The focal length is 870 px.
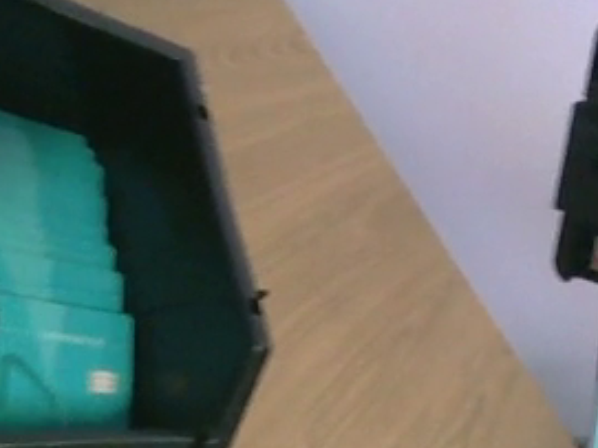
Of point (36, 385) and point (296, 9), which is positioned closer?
point (36, 385)

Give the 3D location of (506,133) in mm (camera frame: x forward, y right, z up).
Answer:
(659, 161, 70)

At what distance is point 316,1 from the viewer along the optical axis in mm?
706

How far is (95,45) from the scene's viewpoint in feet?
1.166

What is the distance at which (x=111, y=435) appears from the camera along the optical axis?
11.77 inches

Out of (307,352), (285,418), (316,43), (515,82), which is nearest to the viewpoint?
(285,418)

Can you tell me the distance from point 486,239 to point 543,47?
0.517 feet

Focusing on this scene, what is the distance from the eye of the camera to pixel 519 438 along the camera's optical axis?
0.599 m

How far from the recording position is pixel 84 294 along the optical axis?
0.354m

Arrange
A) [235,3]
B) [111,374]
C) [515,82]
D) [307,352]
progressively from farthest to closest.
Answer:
[515,82]
[235,3]
[307,352]
[111,374]

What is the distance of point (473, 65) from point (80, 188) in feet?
1.223

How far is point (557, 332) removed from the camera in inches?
26.72

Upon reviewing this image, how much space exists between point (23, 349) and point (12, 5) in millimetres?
123

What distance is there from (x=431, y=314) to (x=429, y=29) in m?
0.227

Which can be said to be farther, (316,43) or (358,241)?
(316,43)

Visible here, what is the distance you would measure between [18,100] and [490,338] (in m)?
0.398

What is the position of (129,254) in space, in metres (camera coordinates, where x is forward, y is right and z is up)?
(0.376, -0.070, -0.013)

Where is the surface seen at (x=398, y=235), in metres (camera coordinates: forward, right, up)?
(0.609, 0.071, -0.008)

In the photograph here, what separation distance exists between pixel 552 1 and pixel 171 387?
0.424 meters

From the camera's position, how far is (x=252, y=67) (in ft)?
1.895

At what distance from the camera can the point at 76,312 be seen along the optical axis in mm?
345

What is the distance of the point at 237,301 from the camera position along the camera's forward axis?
1.091ft
